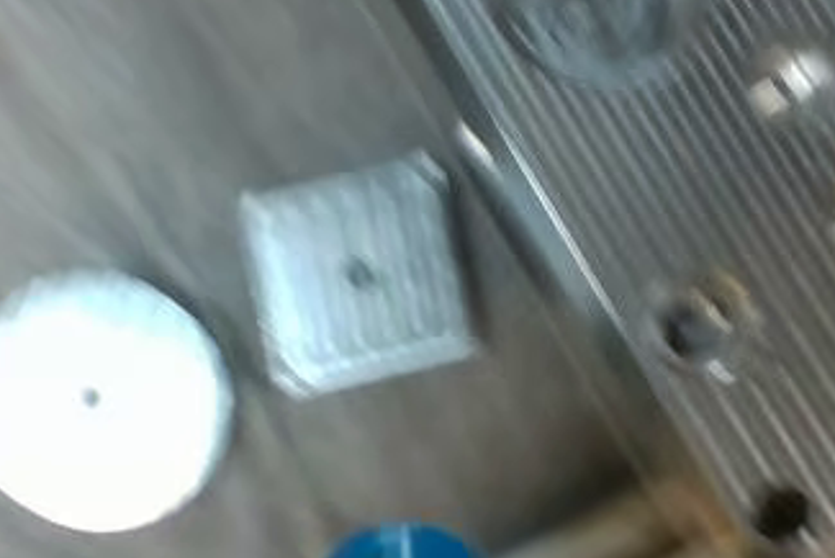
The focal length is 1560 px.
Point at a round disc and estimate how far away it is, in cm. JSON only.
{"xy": [96, 402], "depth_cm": 30.4}
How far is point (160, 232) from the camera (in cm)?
33.4
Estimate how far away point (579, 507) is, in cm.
33.3
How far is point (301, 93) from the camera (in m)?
0.336
